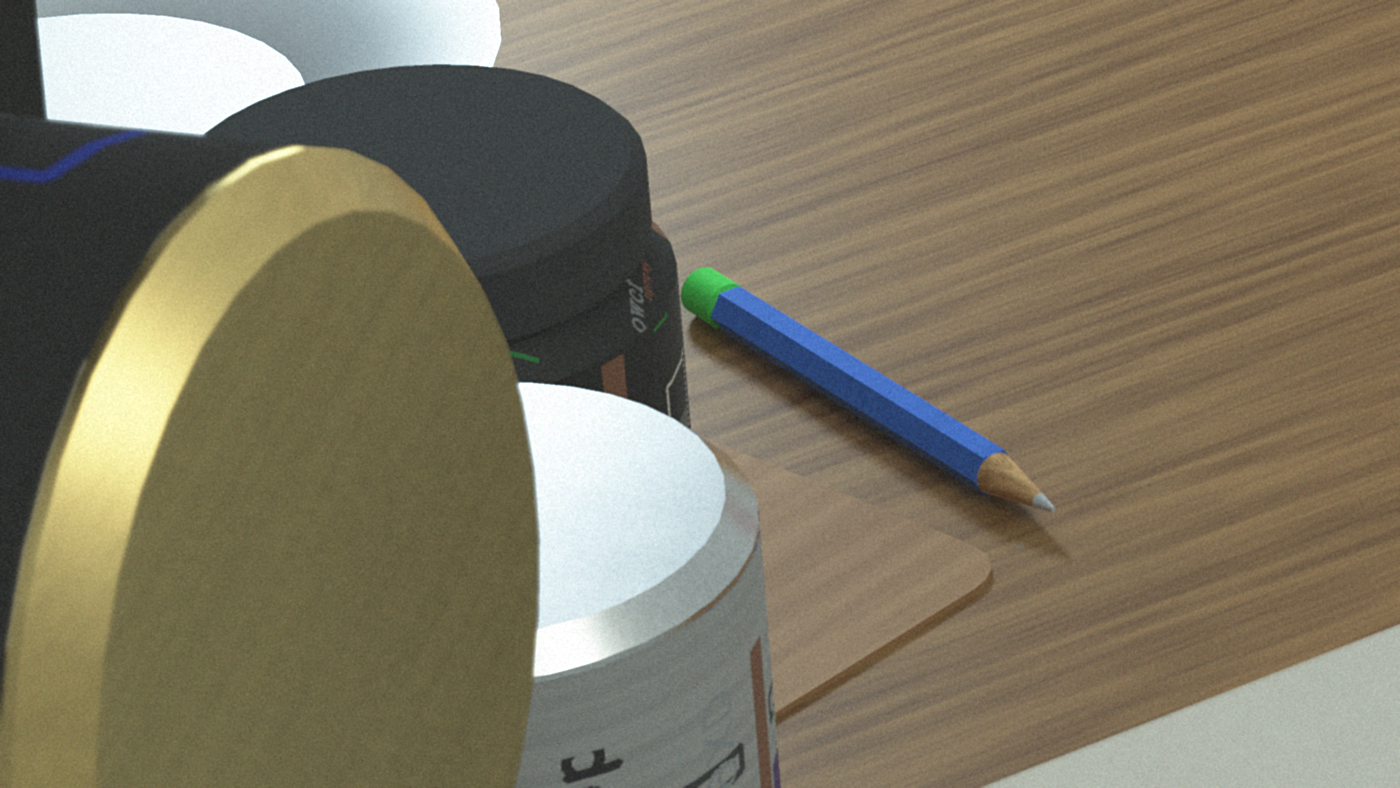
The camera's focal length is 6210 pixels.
Q1. Compute the depth of the pencil at (858, 388) in camera coordinates.
A1. 102.5 centimetres.

Q2. Give me the direct distance from the pencil at (858, 388) to the point at (353, 490).
A2. 59.0 centimetres.

Q3. what is distance between the point at (60, 107) and the point at (689, 382)
A3. 16.2 centimetres.

Q4. Where along the depth axis is the point at (79, 20), counting from the camera?
A4. 118.0 centimetres.

Q5. the depth at the point at (540, 343)?
A5. 88.1 centimetres.

